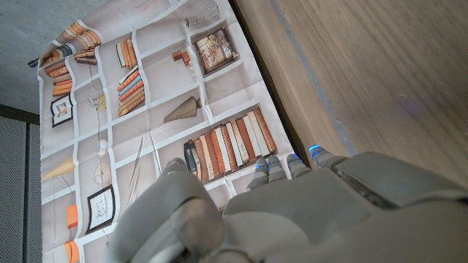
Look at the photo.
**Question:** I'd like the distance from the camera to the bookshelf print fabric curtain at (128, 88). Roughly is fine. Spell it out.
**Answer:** Sixty-one centimetres.

